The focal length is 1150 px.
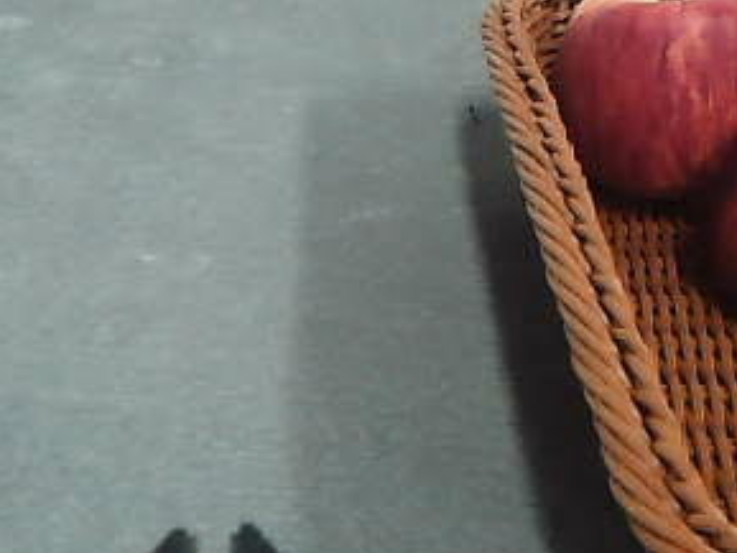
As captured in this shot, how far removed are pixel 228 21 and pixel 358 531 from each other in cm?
32.6

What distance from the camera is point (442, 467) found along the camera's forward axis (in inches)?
11.78

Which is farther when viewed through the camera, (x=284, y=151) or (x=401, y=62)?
(x=401, y=62)

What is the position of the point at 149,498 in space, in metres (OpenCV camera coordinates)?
(-0.053, 0.054, 0.278)

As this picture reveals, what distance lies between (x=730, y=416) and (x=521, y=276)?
0.282ft

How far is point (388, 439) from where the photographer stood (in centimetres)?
30.6

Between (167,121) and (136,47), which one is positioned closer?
(167,121)

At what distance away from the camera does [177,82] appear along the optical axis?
47.9cm

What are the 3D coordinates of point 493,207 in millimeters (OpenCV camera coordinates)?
(43, -24, 414)

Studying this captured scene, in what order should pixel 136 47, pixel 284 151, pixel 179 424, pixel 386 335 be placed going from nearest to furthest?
pixel 179 424, pixel 386 335, pixel 284 151, pixel 136 47

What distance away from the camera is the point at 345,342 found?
33.9 centimetres

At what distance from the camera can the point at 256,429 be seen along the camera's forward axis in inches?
11.95

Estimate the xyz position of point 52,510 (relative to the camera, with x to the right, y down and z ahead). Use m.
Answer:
(-0.075, 0.057, 0.271)

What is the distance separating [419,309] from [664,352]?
7.1cm

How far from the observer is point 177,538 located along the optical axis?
120mm

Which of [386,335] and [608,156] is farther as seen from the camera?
[608,156]

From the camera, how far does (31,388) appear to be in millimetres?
307

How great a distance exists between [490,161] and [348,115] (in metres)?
0.062

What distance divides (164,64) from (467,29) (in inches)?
5.86

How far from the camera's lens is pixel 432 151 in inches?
17.57

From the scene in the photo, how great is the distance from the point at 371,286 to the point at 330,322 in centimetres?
2.4

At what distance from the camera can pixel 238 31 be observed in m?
0.533

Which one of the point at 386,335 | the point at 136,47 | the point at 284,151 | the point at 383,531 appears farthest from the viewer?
the point at 136,47
